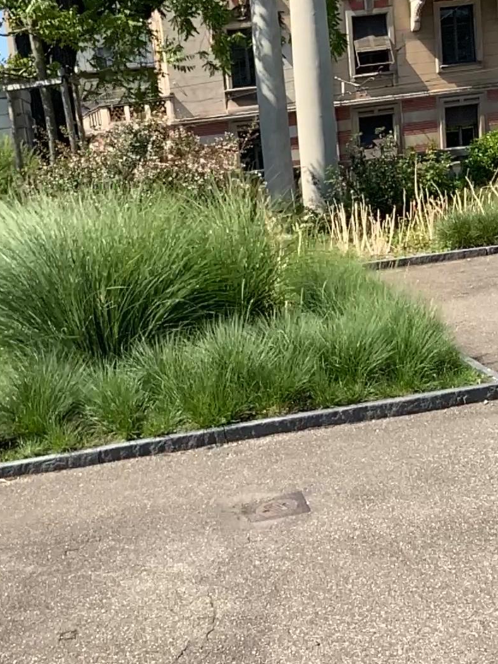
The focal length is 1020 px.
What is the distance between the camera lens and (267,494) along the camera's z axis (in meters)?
4.41

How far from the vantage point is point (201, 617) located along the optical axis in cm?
329

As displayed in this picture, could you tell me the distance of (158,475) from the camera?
494 cm

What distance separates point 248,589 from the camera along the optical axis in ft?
11.4

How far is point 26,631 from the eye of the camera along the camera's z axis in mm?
3358

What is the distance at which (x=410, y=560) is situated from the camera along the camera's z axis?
11.5 feet
